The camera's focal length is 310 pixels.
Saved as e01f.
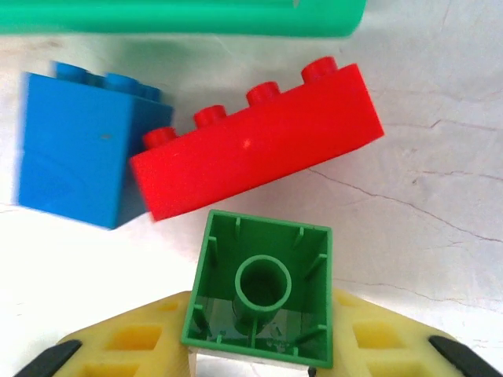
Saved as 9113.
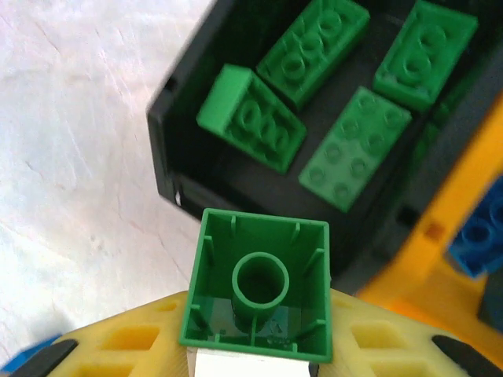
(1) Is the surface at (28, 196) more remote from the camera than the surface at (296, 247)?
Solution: Yes
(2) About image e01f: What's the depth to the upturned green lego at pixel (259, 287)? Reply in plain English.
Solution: Roughly 9.4 centimeters.
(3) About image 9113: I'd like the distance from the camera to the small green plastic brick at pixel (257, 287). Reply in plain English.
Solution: About 10.0 centimeters.
